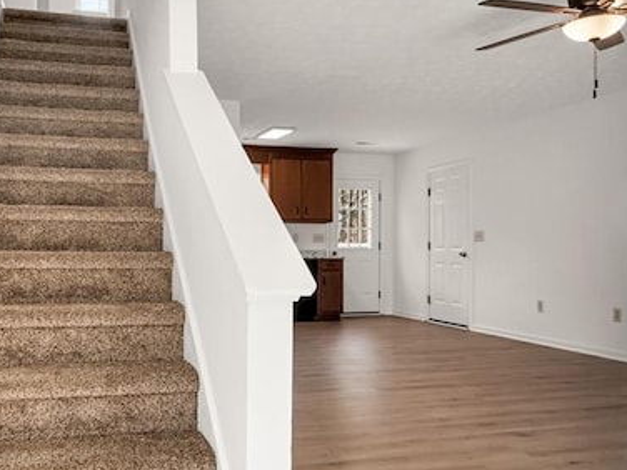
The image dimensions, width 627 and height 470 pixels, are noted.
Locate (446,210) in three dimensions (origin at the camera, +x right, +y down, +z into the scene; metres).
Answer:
(1.69, -0.32, 8.61)

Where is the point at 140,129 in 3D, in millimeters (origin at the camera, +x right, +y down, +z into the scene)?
(-937, -576, 3386)

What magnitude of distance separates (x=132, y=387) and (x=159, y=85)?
1538mm

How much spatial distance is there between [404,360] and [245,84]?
9.25 ft

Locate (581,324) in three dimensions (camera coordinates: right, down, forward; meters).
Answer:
(2.53, 0.85, 6.54)

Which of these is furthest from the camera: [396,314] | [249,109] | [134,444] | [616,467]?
[396,314]

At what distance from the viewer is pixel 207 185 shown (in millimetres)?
2007

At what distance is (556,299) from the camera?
6839 mm

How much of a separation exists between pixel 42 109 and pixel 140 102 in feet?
1.87

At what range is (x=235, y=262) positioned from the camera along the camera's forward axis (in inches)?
67.4

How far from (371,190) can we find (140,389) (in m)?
7.90

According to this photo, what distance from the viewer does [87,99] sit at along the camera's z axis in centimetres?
355

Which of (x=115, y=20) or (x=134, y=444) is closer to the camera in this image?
(x=134, y=444)

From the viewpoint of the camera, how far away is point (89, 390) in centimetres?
196

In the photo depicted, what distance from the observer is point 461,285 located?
27.2 ft

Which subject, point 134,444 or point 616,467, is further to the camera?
point 616,467

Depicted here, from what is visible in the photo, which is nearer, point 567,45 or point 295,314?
point 567,45

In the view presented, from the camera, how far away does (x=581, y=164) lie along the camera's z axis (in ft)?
21.5

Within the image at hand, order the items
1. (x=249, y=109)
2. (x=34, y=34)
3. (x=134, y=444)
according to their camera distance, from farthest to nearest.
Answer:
(x=249, y=109) → (x=34, y=34) → (x=134, y=444)

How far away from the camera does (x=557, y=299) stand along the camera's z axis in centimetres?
682

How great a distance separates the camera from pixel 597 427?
3.90 m

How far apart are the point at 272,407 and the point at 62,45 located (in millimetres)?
3420

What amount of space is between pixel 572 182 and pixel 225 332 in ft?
18.4
